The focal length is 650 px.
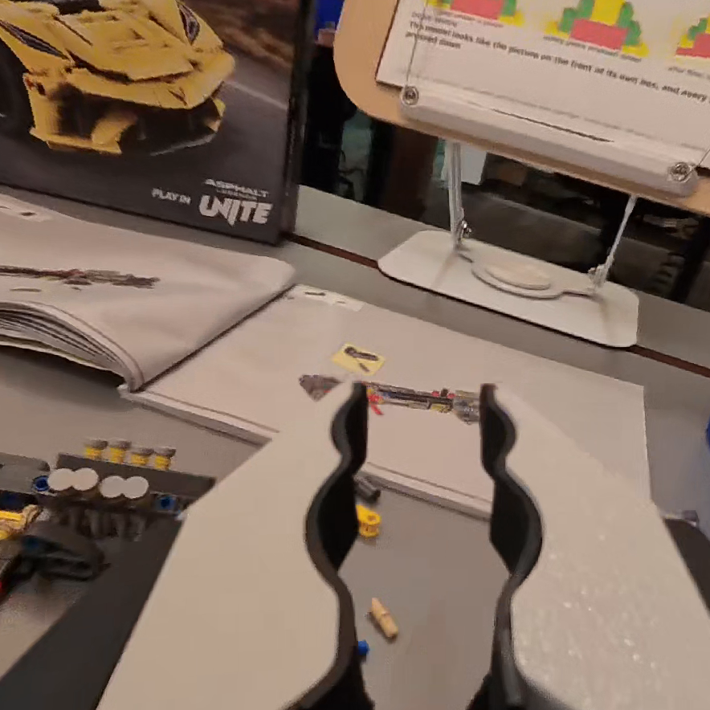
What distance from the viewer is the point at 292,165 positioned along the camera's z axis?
56.9cm

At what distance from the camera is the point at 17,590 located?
225mm

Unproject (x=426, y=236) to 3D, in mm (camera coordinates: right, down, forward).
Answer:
(80, -110, 666)

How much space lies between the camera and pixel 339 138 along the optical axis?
211.6 centimetres

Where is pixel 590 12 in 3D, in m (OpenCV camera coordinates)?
(0.164, -0.224, 0.459)

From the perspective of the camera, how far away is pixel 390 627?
221 millimetres

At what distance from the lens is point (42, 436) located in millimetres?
303

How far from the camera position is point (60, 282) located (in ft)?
1.381

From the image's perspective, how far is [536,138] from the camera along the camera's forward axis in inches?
17.65

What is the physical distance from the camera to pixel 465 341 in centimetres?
45.6

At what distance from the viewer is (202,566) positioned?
86 millimetres

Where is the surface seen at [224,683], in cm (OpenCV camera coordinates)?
(-1.4, 3.6, 6.8)
